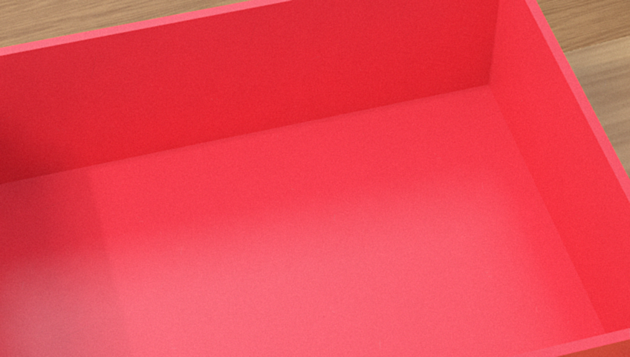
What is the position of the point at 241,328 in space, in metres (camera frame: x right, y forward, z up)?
(-0.030, 0.645, -0.061)

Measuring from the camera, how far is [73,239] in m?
0.674

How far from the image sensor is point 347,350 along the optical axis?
63.8 centimetres

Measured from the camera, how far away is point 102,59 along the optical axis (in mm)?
653

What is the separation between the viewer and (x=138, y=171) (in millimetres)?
699

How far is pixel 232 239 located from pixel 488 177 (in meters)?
0.117

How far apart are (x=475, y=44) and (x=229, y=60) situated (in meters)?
0.115

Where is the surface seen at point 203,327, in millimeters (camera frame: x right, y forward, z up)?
(-46, 645, -61)

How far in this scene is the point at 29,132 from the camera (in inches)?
26.54

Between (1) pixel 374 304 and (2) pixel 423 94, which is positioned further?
(2) pixel 423 94

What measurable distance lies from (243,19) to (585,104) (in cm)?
14.6

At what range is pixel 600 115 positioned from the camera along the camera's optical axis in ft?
2.383

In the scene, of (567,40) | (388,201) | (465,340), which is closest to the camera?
(465,340)

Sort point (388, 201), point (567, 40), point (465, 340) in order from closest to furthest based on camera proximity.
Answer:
point (465, 340)
point (388, 201)
point (567, 40)

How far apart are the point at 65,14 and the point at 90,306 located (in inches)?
52.06

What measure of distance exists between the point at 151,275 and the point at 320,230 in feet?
0.247

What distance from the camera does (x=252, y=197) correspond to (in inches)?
27.14

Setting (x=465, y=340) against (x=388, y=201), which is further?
(x=388, y=201)

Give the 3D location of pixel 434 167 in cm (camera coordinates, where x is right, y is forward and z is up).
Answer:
(5.3, 70.0, 0.5)

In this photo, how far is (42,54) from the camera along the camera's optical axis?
64.2 cm

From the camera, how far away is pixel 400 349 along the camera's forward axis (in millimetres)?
639

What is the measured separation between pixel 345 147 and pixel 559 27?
125.7 centimetres
